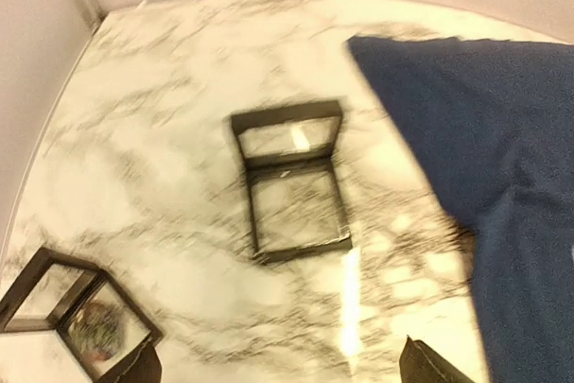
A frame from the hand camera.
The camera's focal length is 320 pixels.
Operator here: in the gripper camera, should I jog up or down to aim at the blue cloth at [482, 109]? -> Up.
Compute the depth of the blue cloth at [482, 109] in camera coordinates. -> 25.4 cm.
How much left-right adjustment before the fingers are lined up with the blue cloth at [482, 109]? -> Right: 19.5 cm.
